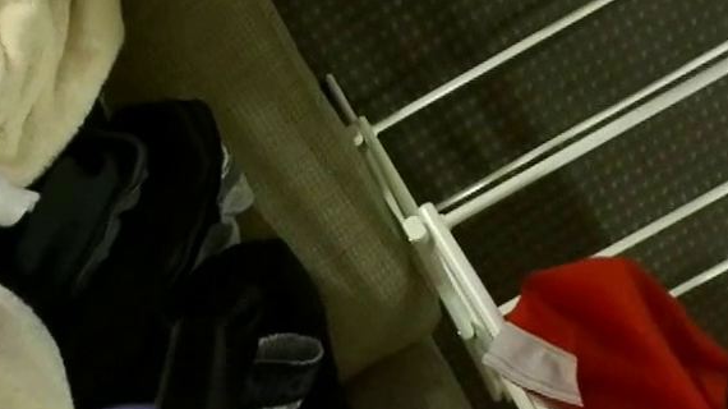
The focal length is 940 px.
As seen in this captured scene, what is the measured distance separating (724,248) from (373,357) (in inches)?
31.69

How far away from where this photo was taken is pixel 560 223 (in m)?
1.473

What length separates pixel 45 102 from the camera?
0.658 metres

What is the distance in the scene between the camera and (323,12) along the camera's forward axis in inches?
52.79

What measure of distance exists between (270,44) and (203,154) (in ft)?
0.522

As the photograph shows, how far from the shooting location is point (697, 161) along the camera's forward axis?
1.485 meters

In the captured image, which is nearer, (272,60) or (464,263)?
(464,263)

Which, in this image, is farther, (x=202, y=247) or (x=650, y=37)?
(x=650, y=37)

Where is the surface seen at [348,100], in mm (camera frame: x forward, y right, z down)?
(1372, -25, -150)

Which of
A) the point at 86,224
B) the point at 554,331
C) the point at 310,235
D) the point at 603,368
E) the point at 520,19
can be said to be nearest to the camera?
the point at 603,368

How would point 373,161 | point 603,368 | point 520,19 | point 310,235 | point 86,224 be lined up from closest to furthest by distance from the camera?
1. point 603,368
2. point 86,224
3. point 310,235
4. point 373,161
5. point 520,19

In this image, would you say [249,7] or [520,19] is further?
[520,19]

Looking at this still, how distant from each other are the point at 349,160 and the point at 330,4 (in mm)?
488

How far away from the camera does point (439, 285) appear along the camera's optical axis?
72.1cm

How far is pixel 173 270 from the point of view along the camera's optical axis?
71.0cm

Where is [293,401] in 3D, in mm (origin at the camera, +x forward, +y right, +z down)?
(821, -63, 176)

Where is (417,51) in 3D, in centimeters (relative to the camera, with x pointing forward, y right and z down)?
(137.6, 7.5, -22.0)

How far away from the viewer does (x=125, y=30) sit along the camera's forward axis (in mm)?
817

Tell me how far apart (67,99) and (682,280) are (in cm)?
113.1

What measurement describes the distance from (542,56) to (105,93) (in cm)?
76.9

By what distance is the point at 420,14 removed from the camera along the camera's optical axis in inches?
53.68

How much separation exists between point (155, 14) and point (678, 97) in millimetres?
435

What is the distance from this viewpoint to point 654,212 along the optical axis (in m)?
1.493
